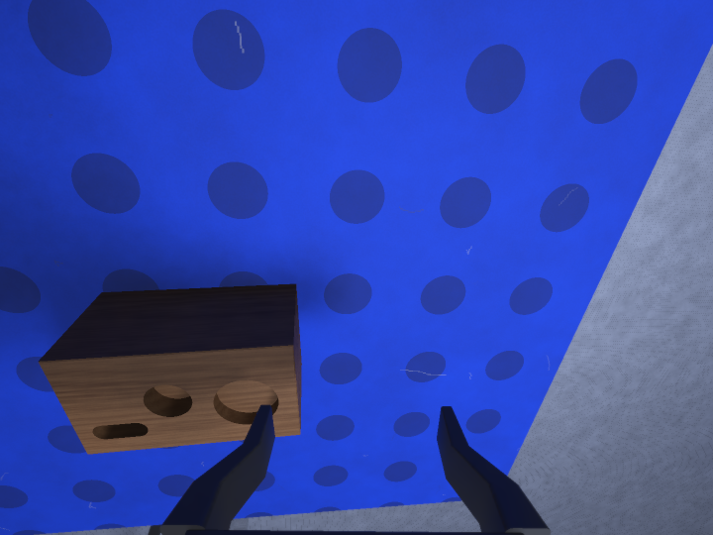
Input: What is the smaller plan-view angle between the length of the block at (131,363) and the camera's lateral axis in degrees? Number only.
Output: 1
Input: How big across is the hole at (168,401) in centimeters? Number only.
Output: 2.1
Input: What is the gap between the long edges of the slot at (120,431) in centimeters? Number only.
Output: 1.0
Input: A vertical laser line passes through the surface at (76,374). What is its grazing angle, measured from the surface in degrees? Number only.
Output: 90
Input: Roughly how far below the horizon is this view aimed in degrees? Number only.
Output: 60
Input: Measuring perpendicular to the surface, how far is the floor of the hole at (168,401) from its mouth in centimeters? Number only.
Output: 1.1
